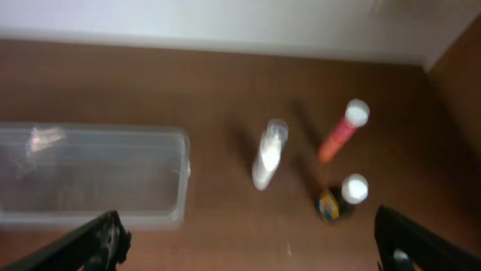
**Along the gripper's forward direction, how far do the fingertips have left to the orange Redoxon tube at pixel 355,120 in inches? Tell me briefly.**
Estimated 10.9 inches.

**In which direction and by how much should the end effector translate sideways to align with the orange Redoxon tube at pixel 355,120 in inches? Tell me briefly.**
6.9 inches right, roughly.

